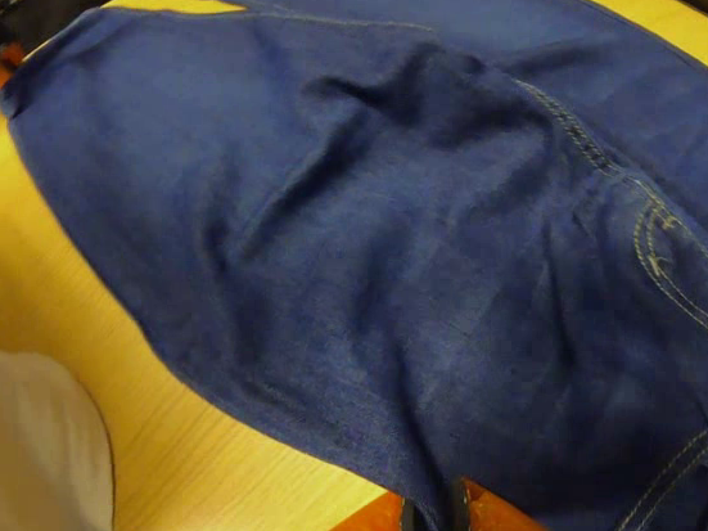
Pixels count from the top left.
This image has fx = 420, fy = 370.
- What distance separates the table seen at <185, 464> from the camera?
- 149 mm
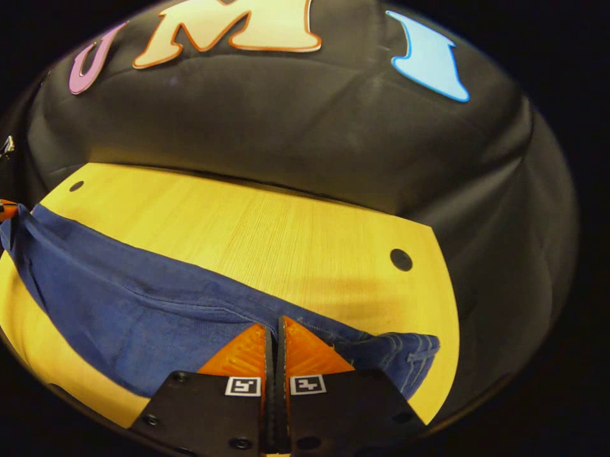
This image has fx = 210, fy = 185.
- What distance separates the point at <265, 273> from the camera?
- 249 mm
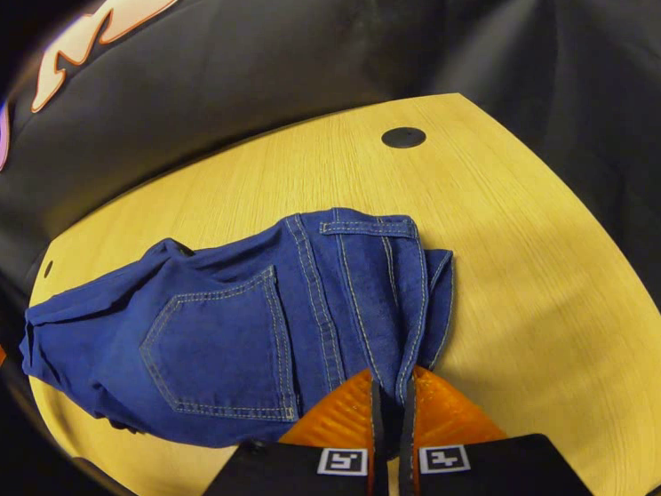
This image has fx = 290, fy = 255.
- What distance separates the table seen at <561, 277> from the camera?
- 147 mm
